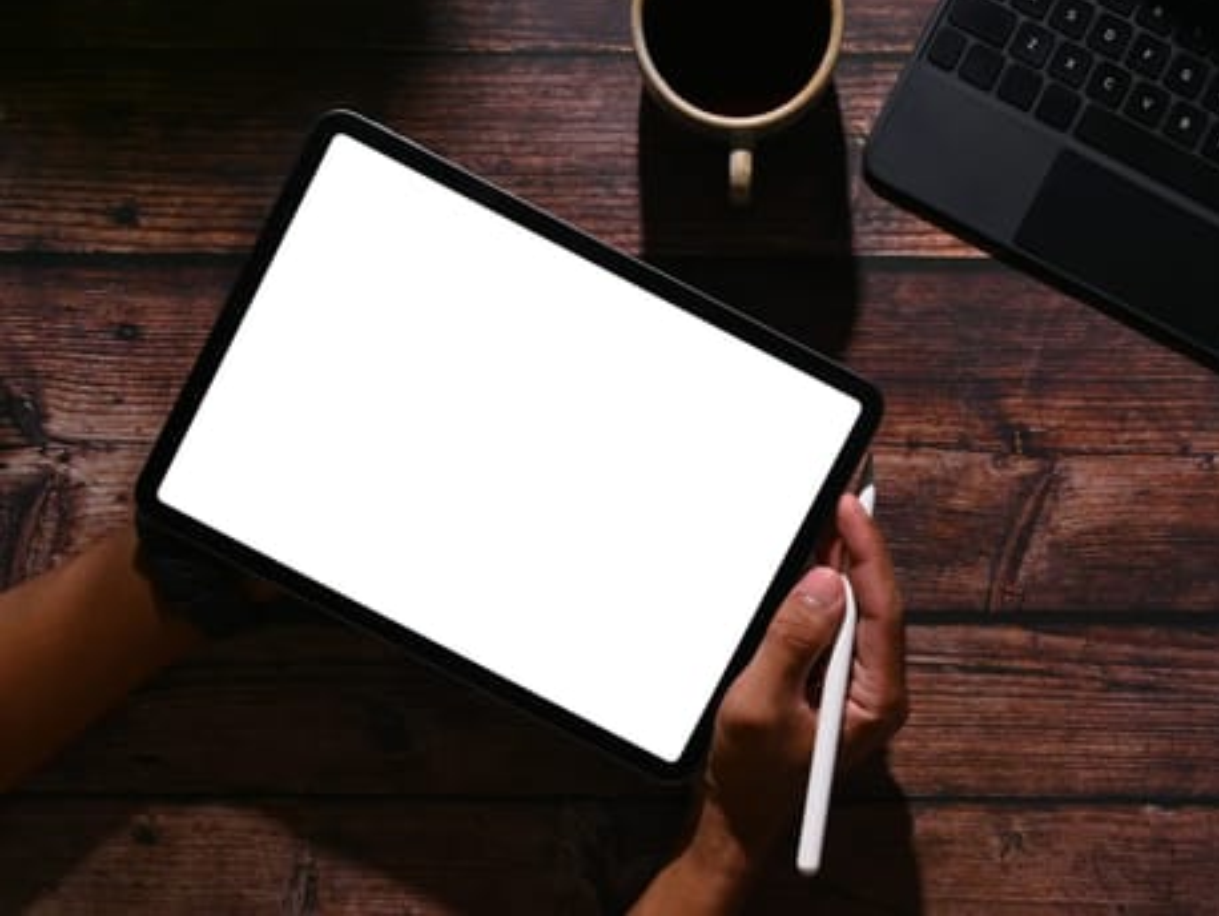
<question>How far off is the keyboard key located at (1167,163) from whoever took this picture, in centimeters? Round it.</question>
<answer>88 cm</answer>
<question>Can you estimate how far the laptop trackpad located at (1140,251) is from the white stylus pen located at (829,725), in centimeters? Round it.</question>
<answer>24 cm</answer>
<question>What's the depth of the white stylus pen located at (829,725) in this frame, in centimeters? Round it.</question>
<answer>84 cm</answer>
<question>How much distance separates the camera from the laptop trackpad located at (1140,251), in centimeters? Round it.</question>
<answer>89 cm</answer>
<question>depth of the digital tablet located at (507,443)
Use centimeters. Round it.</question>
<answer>86 cm</answer>
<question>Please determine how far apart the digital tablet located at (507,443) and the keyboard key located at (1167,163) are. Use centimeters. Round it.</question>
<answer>29 cm</answer>
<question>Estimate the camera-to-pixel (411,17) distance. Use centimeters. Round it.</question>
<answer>92 cm</answer>
